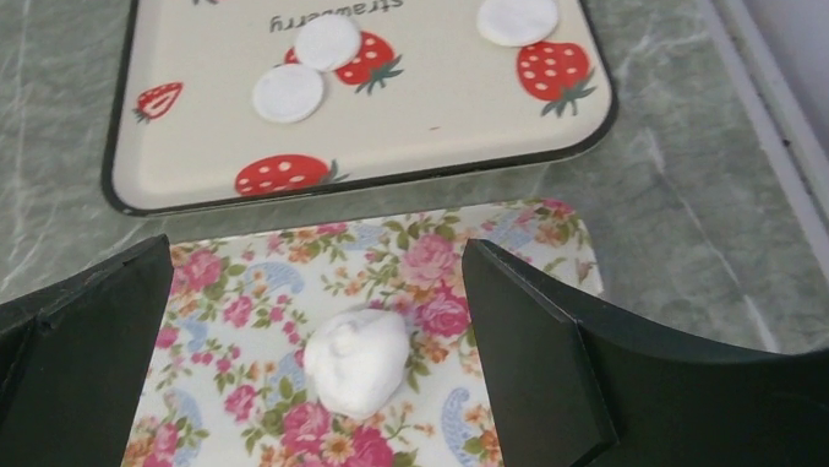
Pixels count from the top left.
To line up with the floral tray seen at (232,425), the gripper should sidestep left.
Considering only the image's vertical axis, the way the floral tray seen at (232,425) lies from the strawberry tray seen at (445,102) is down.
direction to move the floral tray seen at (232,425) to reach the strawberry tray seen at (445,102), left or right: right
